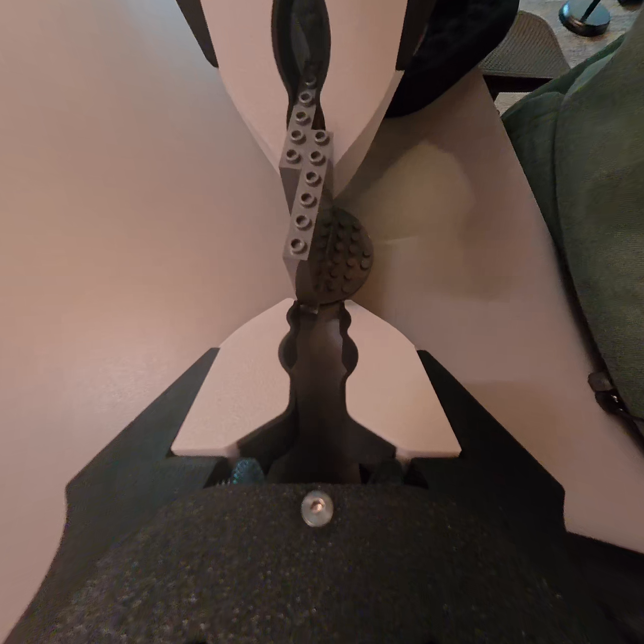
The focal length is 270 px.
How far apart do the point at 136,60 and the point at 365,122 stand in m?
0.206

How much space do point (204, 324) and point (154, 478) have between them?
0.315ft

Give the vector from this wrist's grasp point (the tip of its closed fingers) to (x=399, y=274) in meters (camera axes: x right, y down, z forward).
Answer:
(0.046, -0.018, 0.012)

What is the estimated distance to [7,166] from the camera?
161 millimetres

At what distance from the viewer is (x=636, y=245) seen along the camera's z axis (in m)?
0.123

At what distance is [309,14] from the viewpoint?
0.177 metres

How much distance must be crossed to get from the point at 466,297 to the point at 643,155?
0.320ft

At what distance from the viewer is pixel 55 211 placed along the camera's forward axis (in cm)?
15.5

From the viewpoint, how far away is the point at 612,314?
0.128 meters

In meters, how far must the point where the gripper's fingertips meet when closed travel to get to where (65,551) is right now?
0.117

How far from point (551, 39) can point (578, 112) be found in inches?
9.65

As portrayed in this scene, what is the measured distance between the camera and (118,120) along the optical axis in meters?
0.174

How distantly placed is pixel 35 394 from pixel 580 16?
2.502m

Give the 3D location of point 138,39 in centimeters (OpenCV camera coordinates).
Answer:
(-13.2, -20.3, 19.4)

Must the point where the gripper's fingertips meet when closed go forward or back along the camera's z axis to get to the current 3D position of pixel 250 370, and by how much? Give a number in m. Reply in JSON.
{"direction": "back", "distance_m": 0.060}

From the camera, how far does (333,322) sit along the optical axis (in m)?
0.146

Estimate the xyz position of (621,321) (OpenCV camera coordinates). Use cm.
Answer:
(13.8, 0.0, 12.5)

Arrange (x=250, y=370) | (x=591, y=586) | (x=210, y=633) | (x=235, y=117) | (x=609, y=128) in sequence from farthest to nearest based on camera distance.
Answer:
(x=235, y=117), (x=609, y=128), (x=591, y=586), (x=250, y=370), (x=210, y=633)

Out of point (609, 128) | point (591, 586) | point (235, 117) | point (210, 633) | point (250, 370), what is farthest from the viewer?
point (235, 117)

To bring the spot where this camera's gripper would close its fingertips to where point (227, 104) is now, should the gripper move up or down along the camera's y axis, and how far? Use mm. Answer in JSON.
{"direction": "up", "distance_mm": 138}

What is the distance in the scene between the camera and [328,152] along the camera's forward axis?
0.290ft

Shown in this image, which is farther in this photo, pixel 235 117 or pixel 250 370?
pixel 235 117

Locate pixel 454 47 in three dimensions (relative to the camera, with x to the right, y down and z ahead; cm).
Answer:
(8.8, -18.3, 17.9)

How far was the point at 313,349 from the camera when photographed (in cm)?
14.2

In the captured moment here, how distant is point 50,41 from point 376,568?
1.115ft

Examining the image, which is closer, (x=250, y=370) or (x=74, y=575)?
(x=74, y=575)
